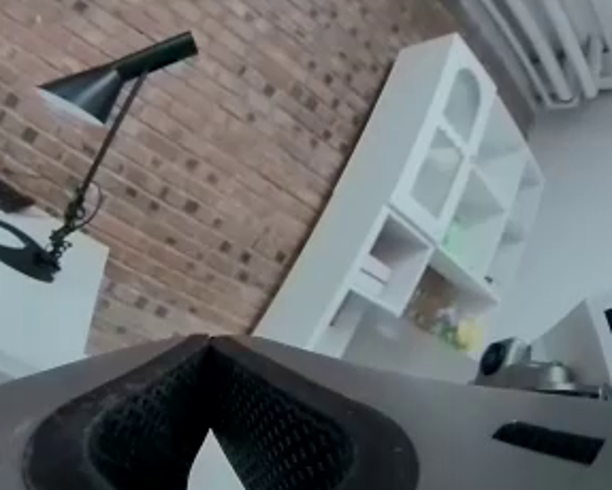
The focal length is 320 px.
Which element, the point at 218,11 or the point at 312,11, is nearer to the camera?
the point at 218,11

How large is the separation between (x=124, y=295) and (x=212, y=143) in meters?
0.55

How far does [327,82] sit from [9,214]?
3.502 ft

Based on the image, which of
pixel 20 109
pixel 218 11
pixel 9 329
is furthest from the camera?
pixel 218 11

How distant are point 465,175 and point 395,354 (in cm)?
66.6

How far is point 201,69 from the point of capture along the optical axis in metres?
0.83

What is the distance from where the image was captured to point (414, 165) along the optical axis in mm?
945

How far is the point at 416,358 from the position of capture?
748 mm

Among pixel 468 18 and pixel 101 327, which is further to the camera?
pixel 468 18

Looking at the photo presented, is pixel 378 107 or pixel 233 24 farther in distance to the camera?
pixel 378 107

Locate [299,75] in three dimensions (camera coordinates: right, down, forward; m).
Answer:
(0.003, -0.568, 1.013)

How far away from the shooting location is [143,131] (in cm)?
79.6

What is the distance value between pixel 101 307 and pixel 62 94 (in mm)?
714

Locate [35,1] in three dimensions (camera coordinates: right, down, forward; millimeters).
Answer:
(-712, -672, 511)

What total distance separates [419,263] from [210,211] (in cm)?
69.3

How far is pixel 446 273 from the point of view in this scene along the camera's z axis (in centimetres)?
151.2

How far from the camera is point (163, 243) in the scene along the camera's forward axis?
0.92 m

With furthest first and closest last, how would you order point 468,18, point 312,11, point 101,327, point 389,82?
1. point 468,18
2. point 389,82
3. point 312,11
4. point 101,327

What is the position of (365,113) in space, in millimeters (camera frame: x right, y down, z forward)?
(244, -485, 1195)

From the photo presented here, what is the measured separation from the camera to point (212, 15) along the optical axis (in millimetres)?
804

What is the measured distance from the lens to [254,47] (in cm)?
90.5

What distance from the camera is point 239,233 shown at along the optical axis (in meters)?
1.05

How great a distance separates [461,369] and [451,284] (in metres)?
0.87
